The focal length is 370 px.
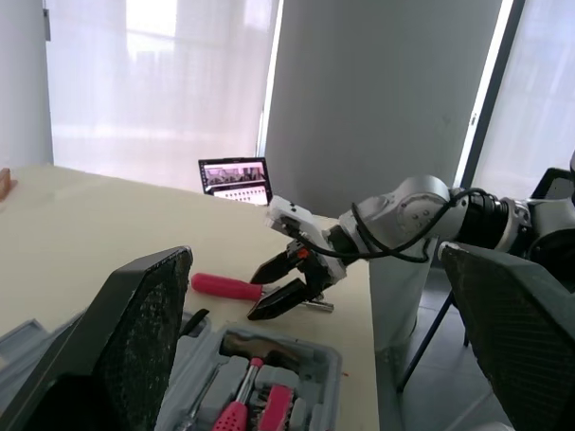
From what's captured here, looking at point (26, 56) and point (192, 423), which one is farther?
point (26, 56)

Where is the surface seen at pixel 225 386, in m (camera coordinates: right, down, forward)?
(-0.045, 0.127, 0.273)

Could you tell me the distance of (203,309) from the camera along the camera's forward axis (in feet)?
1.17

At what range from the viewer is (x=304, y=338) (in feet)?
1.18

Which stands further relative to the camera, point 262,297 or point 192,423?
point 262,297

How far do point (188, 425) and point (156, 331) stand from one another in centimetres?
20.1

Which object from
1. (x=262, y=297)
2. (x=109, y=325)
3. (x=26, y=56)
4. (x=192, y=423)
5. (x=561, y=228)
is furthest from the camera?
(x=26, y=56)

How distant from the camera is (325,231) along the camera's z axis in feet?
1.33

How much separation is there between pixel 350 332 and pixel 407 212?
5.33 inches

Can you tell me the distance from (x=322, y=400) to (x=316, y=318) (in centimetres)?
13.1

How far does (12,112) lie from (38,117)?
2.55 inches

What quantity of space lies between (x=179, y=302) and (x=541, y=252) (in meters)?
0.35

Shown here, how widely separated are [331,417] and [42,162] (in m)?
0.98

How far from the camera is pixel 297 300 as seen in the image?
15.58 inches

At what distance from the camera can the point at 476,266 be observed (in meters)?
0.09

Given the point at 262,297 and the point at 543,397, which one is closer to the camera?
the point at 543,397

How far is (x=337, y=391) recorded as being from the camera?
284 mm

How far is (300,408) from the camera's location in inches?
10.30

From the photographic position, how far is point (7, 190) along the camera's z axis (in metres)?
0.67

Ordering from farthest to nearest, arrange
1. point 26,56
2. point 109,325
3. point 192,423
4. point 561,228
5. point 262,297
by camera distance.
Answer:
point 26,56
point 262,297
point 561,228
point 192,423
point 109,325

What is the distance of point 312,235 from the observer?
15.10 inches

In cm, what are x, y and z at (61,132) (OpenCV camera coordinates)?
(-59.1, -21.7, 96.0)

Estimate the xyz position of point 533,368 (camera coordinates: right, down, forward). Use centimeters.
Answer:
(4.5, 2.8, 6.7)
